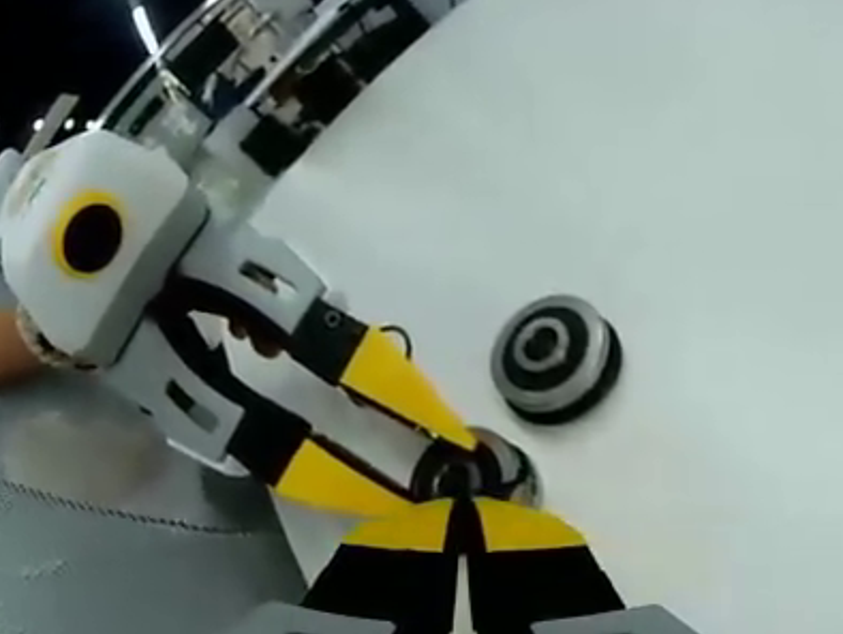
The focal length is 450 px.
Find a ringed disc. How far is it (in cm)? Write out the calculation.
Pixel: (555, 356)
Edge pixels: (510, 404), (600, 314)
Size in pixels = √((600 − 510)² + (404 − 314)²) = 127 px
Actual size ≈ 4.1 cm
Depth = focal length × actual size ÷ size in pixels = 450 × 4.1 ÷ 127 = 14.5 cm
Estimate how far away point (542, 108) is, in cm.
27.8
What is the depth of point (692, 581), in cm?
9.1
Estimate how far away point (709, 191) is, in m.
0.165
